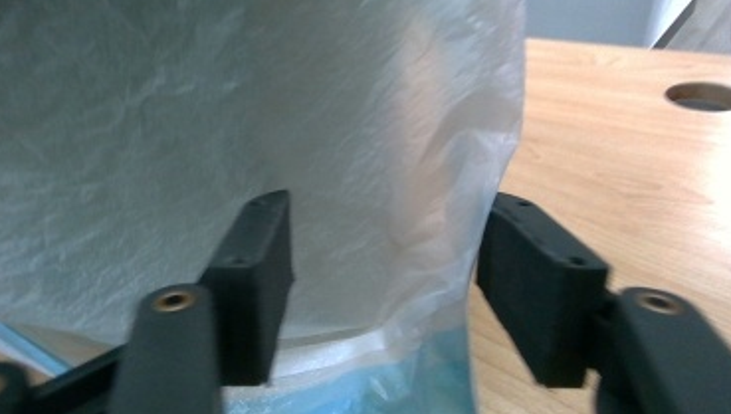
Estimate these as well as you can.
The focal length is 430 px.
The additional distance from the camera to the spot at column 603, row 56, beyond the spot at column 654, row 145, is 0.117 m.
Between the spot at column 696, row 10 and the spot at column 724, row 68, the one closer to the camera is the spot at column 724, row 68.
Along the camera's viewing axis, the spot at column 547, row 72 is 0.405 m out.
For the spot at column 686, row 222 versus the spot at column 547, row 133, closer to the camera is the spot at column 686, row 222.
